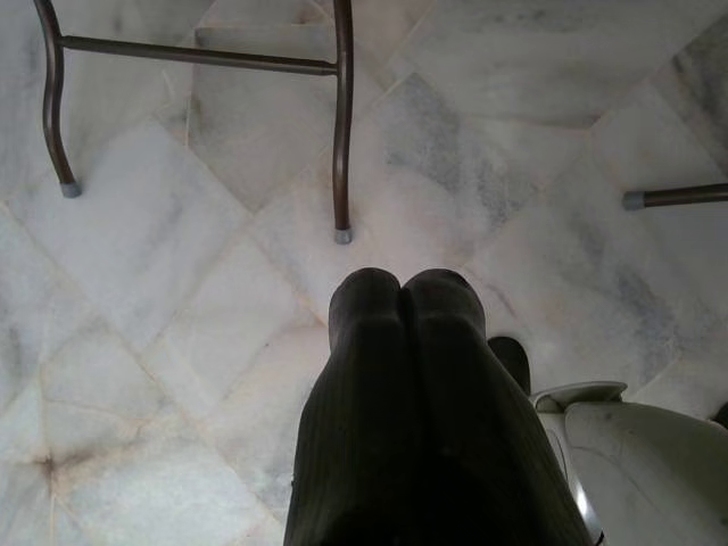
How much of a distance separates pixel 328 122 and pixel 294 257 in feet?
0.675

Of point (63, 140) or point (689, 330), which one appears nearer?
point (689, 330)

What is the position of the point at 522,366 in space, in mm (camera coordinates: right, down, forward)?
(202, 122, 611)

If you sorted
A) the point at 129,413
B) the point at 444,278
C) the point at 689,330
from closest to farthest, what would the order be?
the point at 444,278 < the point at 689,330 < the point at 129,413

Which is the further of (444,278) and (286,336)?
(286,336)

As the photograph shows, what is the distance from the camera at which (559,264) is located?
63.1 centimetres

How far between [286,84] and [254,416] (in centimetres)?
49.0

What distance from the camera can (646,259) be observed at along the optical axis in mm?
621

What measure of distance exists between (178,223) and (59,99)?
0.745 feet

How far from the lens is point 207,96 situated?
720 millimetres

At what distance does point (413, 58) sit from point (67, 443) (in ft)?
2.524

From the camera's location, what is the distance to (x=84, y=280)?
28.20 inches

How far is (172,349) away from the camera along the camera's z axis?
2.249 ft

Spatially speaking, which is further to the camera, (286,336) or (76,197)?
(76,197)

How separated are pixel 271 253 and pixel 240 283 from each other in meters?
0.063

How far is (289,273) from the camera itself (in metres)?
0.670

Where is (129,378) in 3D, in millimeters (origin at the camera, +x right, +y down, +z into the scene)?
(-354, 155, 691)

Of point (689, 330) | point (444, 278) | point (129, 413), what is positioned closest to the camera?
point (444, 278)

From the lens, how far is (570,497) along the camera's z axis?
0.062 meters

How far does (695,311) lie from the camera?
0.607 metres

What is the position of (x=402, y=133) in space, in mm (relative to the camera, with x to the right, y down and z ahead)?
(49, -202, 674)

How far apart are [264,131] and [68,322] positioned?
0.419 metres

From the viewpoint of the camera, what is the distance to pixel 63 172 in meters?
0.691
